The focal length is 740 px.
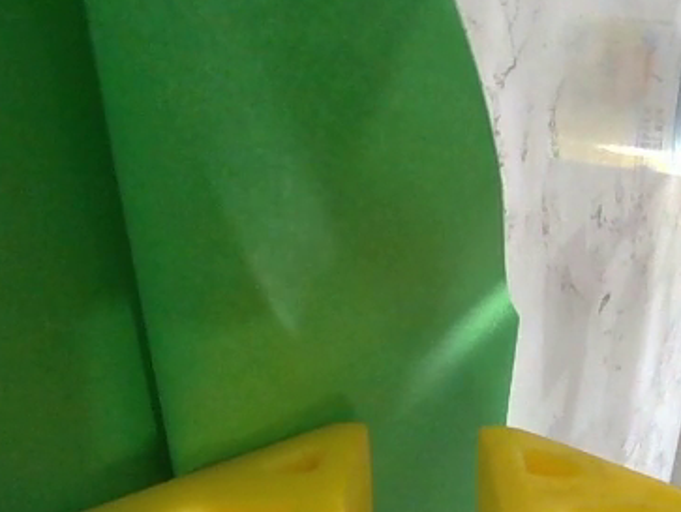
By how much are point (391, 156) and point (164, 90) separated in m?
0.031

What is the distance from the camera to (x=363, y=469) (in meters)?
0.085

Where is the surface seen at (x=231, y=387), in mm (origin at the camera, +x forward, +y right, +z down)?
(80, -11, 14)

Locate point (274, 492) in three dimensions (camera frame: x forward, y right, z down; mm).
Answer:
(73, -6, 23)

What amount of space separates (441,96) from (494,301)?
35 millimetres

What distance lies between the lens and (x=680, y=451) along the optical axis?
64.5 centimetres

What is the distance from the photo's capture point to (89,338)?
0.228 feet

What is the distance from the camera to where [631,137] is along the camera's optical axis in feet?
0.802

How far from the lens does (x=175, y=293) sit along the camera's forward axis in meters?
0.073

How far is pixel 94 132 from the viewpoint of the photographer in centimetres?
6.6

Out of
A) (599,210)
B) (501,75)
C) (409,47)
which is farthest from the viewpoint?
(599,210)

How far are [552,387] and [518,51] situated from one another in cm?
10.8

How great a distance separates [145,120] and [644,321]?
32.0cm

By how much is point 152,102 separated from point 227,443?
3.7 cm

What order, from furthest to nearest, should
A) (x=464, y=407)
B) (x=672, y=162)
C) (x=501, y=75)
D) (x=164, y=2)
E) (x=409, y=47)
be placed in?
(x=672, y=162) → (x=501, y=75) → (x=464, y=407) → (x=409, y=47) → (x=164, y=2)

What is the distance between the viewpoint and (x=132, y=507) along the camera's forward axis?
2.80 inches

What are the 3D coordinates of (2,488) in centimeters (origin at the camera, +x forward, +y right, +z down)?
(6.6, -2.8, 2.0)

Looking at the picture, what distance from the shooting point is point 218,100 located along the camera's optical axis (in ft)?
0.228

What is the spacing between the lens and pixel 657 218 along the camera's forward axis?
319 mm

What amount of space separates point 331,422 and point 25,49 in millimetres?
54

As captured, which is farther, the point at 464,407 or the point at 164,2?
the point at 464,407

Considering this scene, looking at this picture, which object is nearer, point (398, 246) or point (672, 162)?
point (398, 246)

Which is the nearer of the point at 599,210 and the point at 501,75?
the point at 501,75
